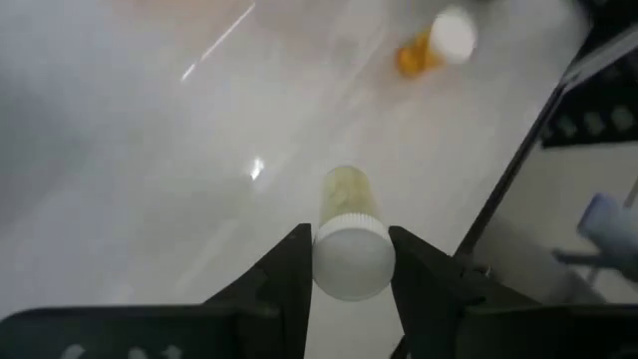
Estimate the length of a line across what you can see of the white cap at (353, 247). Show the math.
Physical span: about 2.8 cm
Edges: (353, 213), (353, 300)
Span in pixels = 300 - 213 = 87 px
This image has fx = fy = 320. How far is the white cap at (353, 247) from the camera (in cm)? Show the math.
Depth = focal length * physical span / span in pixels = 320 * 2.8 / 87 = 10.3 cm
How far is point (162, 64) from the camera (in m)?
0.261
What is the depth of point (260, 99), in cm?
29.1
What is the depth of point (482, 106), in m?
0.385
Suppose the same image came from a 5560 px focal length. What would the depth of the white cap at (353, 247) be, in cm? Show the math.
Depth = focal length * physical span / span in pixels = 5560 * 2.8 / 87 = 178.9 cm
